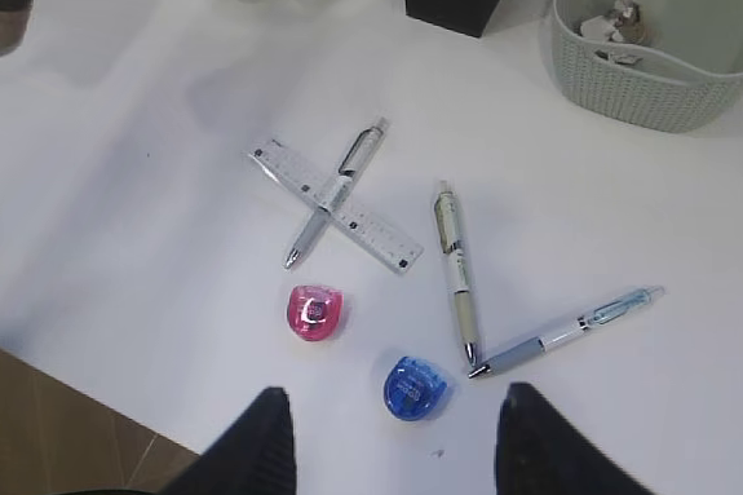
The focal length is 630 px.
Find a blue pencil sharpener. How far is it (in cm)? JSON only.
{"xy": [414, 388], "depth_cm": 43.2}
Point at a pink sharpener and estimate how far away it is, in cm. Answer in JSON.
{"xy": [313, 313], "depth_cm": 46.1}
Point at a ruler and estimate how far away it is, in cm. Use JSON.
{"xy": [284, 166], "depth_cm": 51.5}
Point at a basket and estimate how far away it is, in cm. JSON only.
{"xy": [715, 35], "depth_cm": 51.8}
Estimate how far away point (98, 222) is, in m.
0.534
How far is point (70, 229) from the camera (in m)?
0.536
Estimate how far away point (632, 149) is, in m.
0.496
